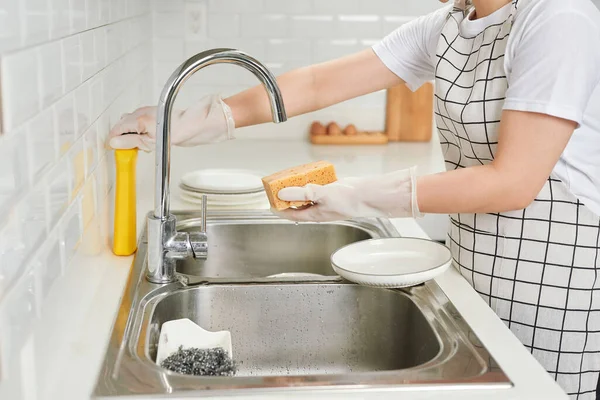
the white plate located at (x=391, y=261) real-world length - 0.21 metres.
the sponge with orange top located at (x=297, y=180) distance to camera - 2.04 metres.
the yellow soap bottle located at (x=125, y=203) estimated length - 0.19 metres.
